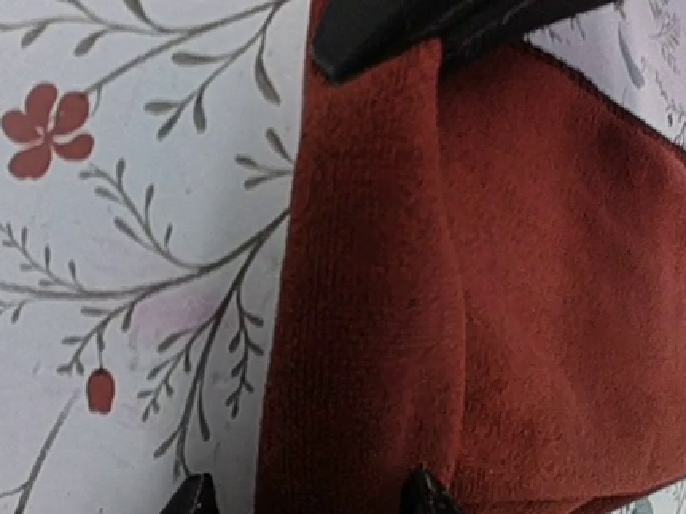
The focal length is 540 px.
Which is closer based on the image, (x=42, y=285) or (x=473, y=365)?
(x=42, y=285)

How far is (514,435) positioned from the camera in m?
0.117

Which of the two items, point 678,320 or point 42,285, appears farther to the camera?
point 678,320

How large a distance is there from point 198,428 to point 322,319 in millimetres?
35

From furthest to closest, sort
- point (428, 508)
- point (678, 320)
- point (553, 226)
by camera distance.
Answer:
point (678, 320) > point (553, 226) > point (428, 508)

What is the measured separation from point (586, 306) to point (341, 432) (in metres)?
0.090

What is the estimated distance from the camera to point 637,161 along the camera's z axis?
165 millimetres

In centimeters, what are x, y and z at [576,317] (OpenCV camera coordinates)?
(6.5, 1.7, 14.1)

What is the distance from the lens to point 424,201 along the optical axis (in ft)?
0.297

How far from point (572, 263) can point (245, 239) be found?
0.298 feet

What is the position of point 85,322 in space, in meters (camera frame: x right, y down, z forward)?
(-0.045, 0.012, 0.088)

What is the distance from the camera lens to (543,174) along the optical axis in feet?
0.458

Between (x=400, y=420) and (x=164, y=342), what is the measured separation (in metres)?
0.045

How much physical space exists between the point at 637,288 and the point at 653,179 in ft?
0.135

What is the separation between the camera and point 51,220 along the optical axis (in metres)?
0.085

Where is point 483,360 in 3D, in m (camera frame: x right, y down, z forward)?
(0.031, 0.023, 0.116)

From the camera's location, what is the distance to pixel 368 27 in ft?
0.281

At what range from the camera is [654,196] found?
0.555 ft

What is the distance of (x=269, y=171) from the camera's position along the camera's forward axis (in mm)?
108

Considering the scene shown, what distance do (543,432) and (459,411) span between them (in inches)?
1.32

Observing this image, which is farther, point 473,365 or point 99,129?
point 473,365

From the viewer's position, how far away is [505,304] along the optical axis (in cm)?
12.5

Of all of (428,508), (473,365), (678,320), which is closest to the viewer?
(428,508)
